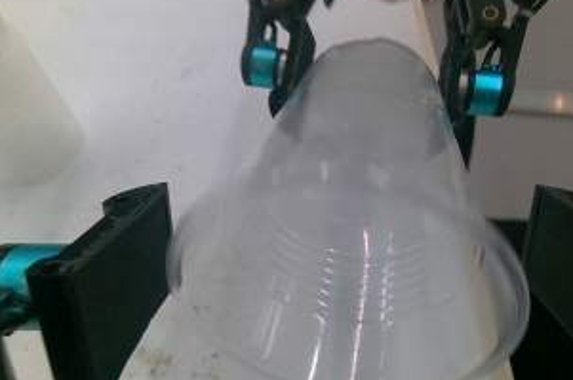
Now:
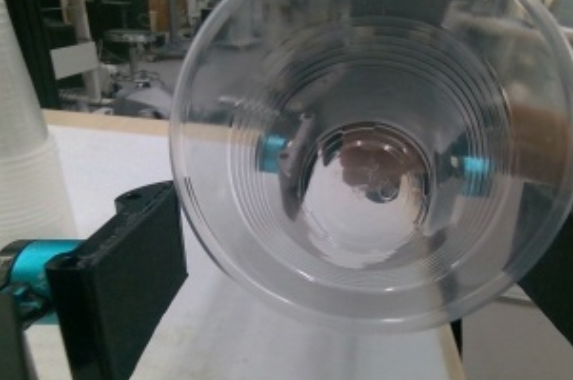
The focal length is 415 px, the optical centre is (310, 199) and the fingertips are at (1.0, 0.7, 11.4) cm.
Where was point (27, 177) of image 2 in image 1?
[6, 86]
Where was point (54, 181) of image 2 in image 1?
[37, 83]
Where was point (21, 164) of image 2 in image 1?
out of view
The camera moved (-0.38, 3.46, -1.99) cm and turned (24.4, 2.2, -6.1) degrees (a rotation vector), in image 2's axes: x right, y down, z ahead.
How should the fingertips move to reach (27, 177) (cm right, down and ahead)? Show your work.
In image 1: (6, 86)
Lens distortion: small
Corrected for the turn = (6, 86) rotated by (-24.4, -2.2, 6.1) degrees = (-2, 233)
Disparity in y = 233 − 177 = 56 px
Pixels from centre = 233 − 199 = 34 px
Depth = (focal length × move down − pixels from centre × move ahead) / disparity = (415 × 3.46 − 34 × (-1.99)) / 56 = (1435.9 − (-67.66)) / 56 = 1503.56 / 56 = 26.8 cm
Right of the camera ≈ -18.5 cm
Down from the camera ≈ -1.5 cm
Offset = (right, down, depth) − fingertips = (-18.5, -1.5, 26.8) − (1.0, 0.7, 11.4) = (-19.5, -2.2, 15.4) cm
Between the fingers? no
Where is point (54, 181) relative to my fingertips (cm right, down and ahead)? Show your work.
In image 1: (37, 83)
Lens distortion: small
Corrected for the turn = (37, 83) rotated by (-24.4, -2.2, 6.1) degrees = (30, 233)
Disparity in y = 233 − 181 = 52 px
Pixels from centre = 233 − 199 = 34 px
Depth = (focal length × move down − pixels from centre × move ahead) / disparity = (415 × 3.46 − 34 × (-1.99)) / 52 = (1435.9 − (-67.66)) / 52 = 1503.56 / 52 = 28.9 cm
Right of the camera ≈ -18.0 cm
Down from the camera ≈ -1.3 cm
Offset = (right, down, depth) − fingertips = (-18.0, -1.3, 28.9) − (1.0, 0.7, 11.4) = (-19.0, -2.0, 17.5) cm
Between the fingers? no
